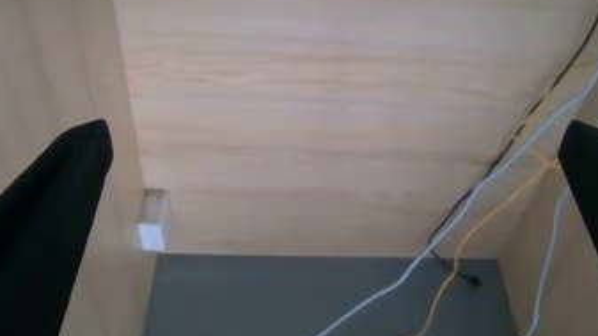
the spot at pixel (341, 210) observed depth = 3.9 feet.
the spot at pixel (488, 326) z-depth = 4.0 feet.
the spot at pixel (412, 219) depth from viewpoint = 4.0 feet.
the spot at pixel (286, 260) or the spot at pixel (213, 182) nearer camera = The spot at pixel (213, 182).
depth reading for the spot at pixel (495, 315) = 4.0 feet.
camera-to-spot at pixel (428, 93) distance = 3.2 feet.
